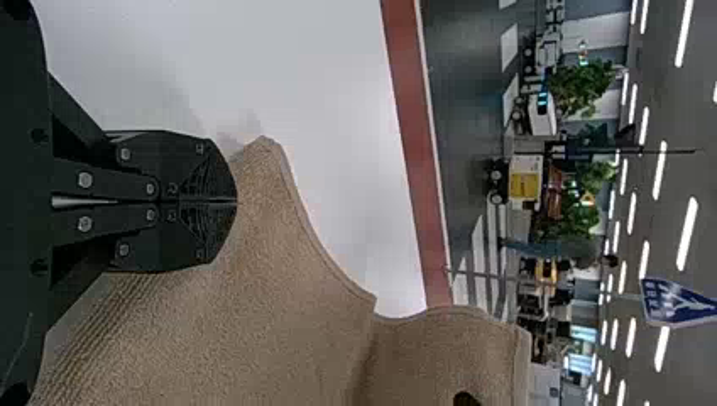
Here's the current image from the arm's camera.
Prompt: Is it the towel near (279, 286) or the spot at pixel (552, 46) that's closer to the camera? Tell me briefly.
Response: The towel near (279, 286) is the nearer one.

Prompt: Determine the distance from the spot at pixel (259, 359) to the spot at pixel (377, 65). In feet, please. A rough figure will do. Tell me briefly.
Response: 1 ft

Prompt: Less than 33 ft between the lens and the spot at pixel (575, 376)?
Response: Yes

Prompt: From the viewpoint of this shot, is the spot at pixel (259, 359) under 0.3 ft away?
Response: No

